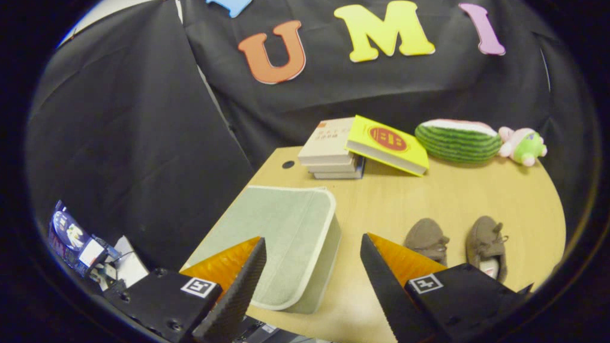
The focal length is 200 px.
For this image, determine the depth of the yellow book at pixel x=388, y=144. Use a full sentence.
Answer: The camera sees the yellow book at pixel x=388, y=144 at a depth of 54.6 centimeters.
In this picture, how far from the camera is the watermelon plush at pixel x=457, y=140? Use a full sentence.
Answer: The distance from the camera to the watermelon plush at pixel x=457, y=140 is 43.3 centimeters.
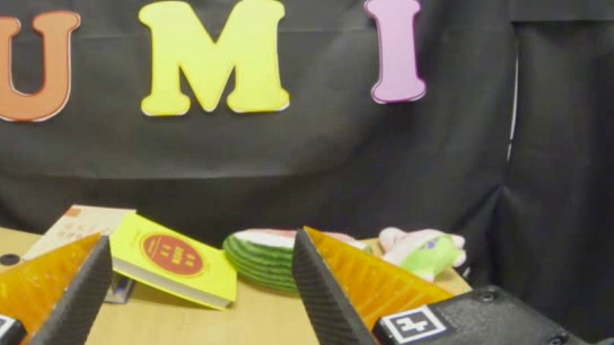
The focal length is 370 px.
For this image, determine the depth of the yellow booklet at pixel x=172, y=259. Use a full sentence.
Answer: The camera sees the yellow booklet at pixel x=172, y=259 at a depth of 66.0 centimeters.
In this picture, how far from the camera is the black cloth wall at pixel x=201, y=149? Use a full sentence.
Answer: The distance from the camera to the black cloth wall at pixel x=201, y=149 is 87.0 centimeters.
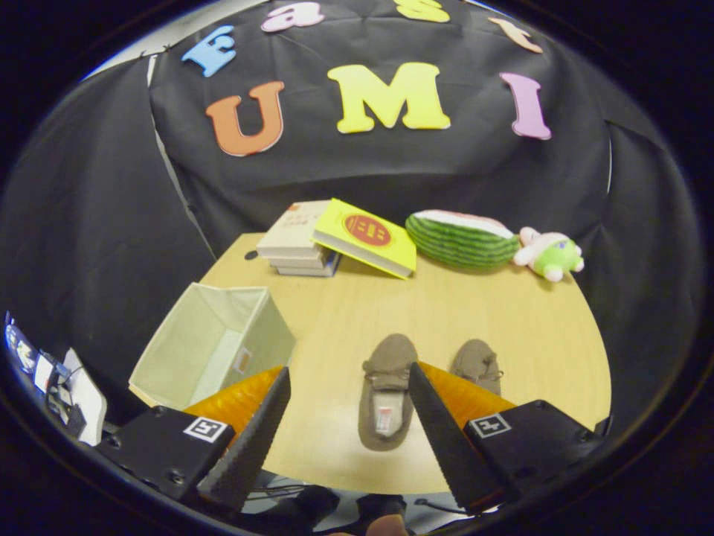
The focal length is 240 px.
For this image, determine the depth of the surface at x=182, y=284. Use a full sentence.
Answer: The camera sees the surface at x=182, y=284 at a depth of 95.7 centimeters.
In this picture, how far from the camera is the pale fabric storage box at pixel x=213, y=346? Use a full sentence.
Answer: The distance from the camera to the pale fabric storage box at pixel x=213, y=346 is 46.7 centimeters.
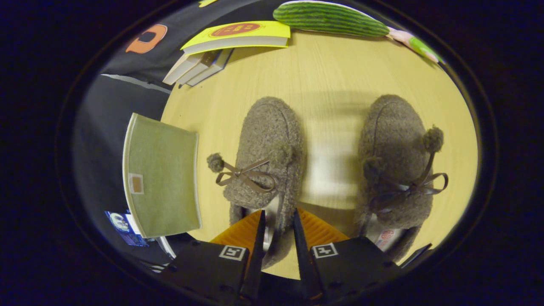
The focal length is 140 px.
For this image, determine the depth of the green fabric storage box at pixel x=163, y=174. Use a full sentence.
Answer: The camera sees the green fabric storage box at pixel x=163, y=174 at a depth of 20.5 centimeters.
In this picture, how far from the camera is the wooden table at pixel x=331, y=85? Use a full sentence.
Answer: The distance from the camera to the wooden table at pixel x=331, y=85 is 17.5 centimeters.
